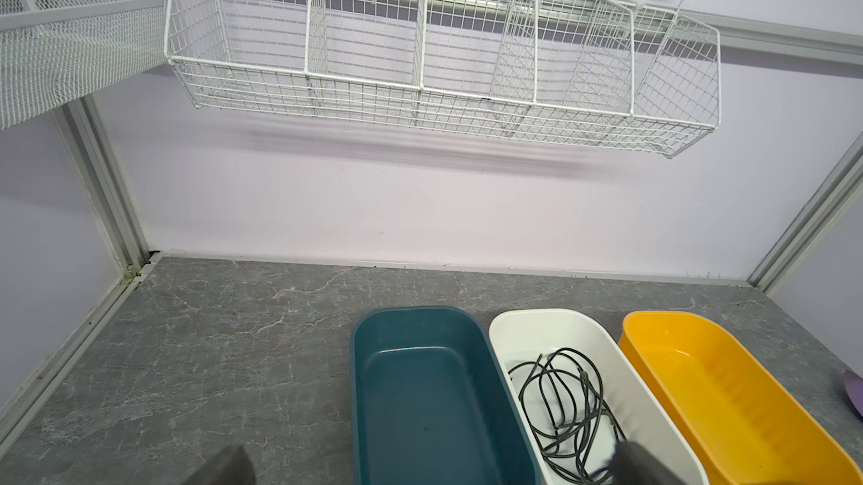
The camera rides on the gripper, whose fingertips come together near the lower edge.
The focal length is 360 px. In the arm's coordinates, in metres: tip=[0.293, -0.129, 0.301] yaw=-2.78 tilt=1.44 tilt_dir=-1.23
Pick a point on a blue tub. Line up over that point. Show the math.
Blue tub: at (447, 482)
Going straight down, the gripper lands: below the picture
Gap right in the picture ~ 0.066 m
Gap up in the picture ~ 0.137 m
Picture right, in the arm's axes = (cos(yaw), sin(yaw)) = (cos(-2.78), sin(-2.78)) = (-0.935, -0.354)
Picture up, in the arm's axes = (-sin(yaw), cos(yaw)) = (0.354, -0.935)
Move = gap right * picture right + gap up * picture up = 0.066 * (-0.935, -0.354) + 0.137 * (0.354, -0.935) = (-0.013, -0.151) m
Target = tip + move = (0.293, -0.129) + (-0.013, -0.151) = (0.280, -0.280) m
Distance to move = sqrt((-0.013)**2 + (-0.151)**2) = 0.152 m
Already lined up (within 0.02 m)? 0.152 >= 0.02, so no
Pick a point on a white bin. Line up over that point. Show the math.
White bin: at (533, 331)
Going straight down, the gripper lands: below the picture
Gap right in the picture ~ 0.191 m
Gap up in the picture ~ 0.313 m
Picture right, in the arm's axes = (cos(yaw), sin(yaw)) = (cos(-2.78), sin(-2.78)) = (-0.935, -0.354)
Picture up, in the arm's axes = (-sin(yaw), cos(yaw)) = (0.354, -0.935)
Move = gap right * picture right + gap up * picture up = 0.191 * (-0.935, -0.354) + 0.313 * (0.354, -0.935) = (-0.068, -0.360) m
Target = tip + move = (0.293, -0.129) + (-0.068, -0.360) = (0.225, -0.489) m
Distance to move = sqrt((-0.068)**2 + (-0.360)**2) = 0.366 m
Already lined up (within 0.02 m)? 0.366 >= 0.02, so no
